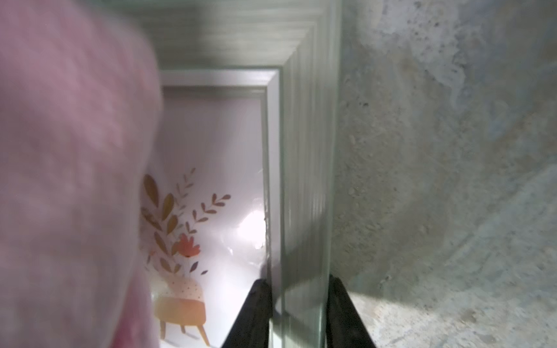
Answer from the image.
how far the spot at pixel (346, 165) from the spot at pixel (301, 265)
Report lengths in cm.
Approximately 4.0 centimeters.
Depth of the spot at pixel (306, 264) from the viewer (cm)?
Approximately 8.5 centimeters.
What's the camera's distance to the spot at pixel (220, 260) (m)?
Approximately 0.101 meters.
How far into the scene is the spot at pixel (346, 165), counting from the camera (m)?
Approximately 0.083 meters.
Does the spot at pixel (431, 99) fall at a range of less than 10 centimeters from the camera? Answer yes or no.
Yes.
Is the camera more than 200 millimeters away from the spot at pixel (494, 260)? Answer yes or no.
No.
